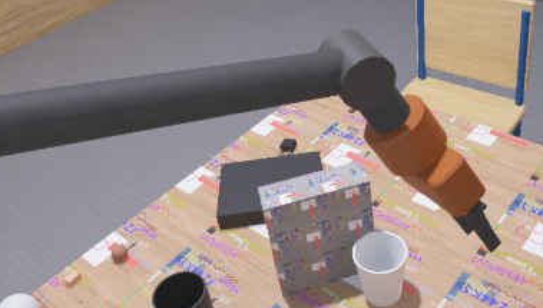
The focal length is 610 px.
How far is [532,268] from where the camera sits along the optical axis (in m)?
1.048

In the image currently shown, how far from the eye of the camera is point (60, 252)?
2.530 m

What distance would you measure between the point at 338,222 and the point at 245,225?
11.05 inches

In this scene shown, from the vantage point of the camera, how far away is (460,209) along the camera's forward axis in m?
0.603

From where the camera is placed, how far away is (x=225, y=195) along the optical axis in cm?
127.6

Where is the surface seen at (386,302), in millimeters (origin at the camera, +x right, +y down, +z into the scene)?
(196, 250, 1039)

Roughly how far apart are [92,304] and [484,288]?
696mm

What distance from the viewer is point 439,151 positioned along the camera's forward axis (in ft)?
1.974

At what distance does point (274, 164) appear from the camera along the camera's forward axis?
1.329 m

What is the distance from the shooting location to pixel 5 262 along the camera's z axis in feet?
8.335

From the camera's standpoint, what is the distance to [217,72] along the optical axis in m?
0.506

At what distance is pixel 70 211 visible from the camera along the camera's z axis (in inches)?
106.88

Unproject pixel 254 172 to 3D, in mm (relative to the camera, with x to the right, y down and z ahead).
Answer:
(-33, 38, 1318)

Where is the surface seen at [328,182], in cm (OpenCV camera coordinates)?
(9.6, 4.6, 99.5)
